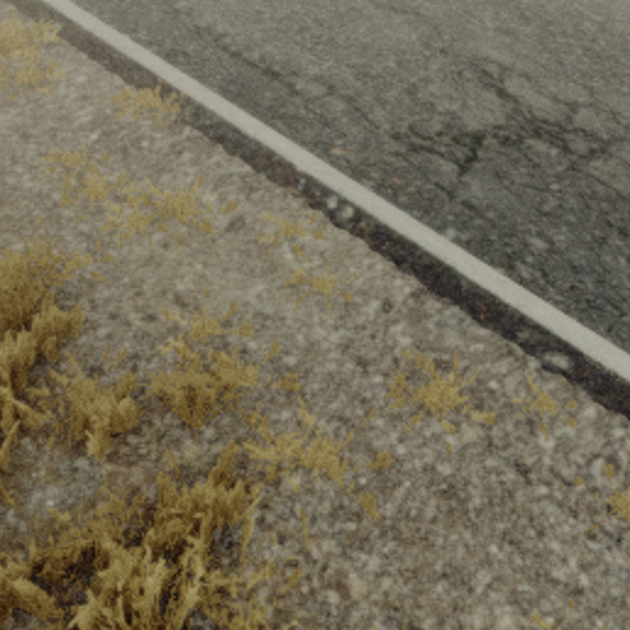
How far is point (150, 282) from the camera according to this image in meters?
4.77

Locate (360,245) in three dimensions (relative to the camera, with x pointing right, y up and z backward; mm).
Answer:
(302, 482, -5077)

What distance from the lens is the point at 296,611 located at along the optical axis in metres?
3.60

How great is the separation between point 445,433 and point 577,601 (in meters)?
0.95

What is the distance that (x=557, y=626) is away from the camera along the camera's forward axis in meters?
3.65

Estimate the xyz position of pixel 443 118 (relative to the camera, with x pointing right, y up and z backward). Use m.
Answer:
(1.02, 1.56, -5.92)

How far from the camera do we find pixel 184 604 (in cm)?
328

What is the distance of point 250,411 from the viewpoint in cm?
408

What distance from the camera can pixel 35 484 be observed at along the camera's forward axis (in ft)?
12.7

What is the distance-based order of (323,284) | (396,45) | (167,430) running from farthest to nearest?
(396,45) > (323,284) > (167,430)

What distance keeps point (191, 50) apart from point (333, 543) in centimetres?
424

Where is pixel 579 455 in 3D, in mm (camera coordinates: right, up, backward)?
(1381, -682, -4208)

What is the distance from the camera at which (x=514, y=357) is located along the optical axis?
180 inches

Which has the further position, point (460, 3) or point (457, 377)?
point (460, 3)

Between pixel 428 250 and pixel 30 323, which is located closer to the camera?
pixel 30 323

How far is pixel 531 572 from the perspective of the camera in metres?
3.80

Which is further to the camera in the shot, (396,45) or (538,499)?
(396,45)

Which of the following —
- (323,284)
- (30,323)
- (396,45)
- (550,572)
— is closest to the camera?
(550,572)

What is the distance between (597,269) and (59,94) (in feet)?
13.7

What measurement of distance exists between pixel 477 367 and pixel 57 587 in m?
2.31

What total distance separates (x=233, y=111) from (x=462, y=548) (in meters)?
3.50

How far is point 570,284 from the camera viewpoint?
483cm

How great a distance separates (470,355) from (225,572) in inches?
69.6
